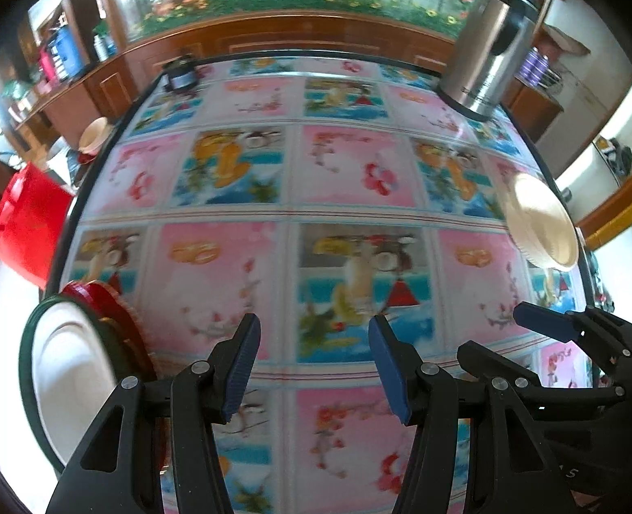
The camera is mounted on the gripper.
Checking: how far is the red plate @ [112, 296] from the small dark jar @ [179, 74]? 38.3 cm.
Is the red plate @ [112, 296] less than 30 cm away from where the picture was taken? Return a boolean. True
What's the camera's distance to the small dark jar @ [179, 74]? 29.9 cm.
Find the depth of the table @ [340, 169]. 26.5 cm.
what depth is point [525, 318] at 12.9 cm.
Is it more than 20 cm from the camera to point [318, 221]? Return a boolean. True
